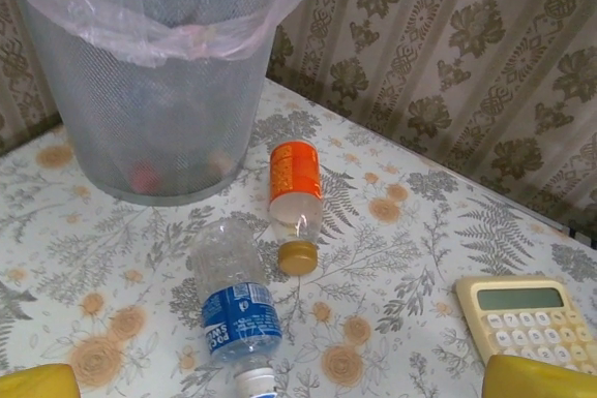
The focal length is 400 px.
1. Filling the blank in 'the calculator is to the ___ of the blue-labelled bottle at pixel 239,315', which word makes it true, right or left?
right
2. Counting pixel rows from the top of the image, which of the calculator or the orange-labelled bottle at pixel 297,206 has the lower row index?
the orange-labelled bottle
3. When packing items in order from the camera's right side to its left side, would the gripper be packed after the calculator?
yes
